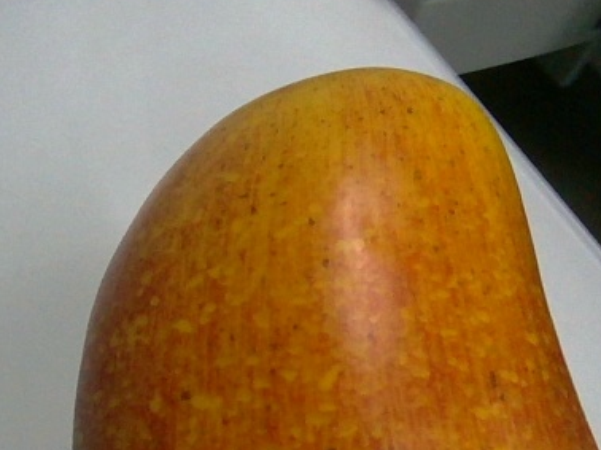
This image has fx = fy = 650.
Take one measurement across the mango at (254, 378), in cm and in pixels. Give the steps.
Actual size ≈ 5.0 cm
Edges: (80, 378), (568, 378)
Size in pixels = 568 − 80 = 488 px
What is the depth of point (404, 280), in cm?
5.9
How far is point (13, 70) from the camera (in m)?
0.204
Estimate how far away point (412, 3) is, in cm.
24.5
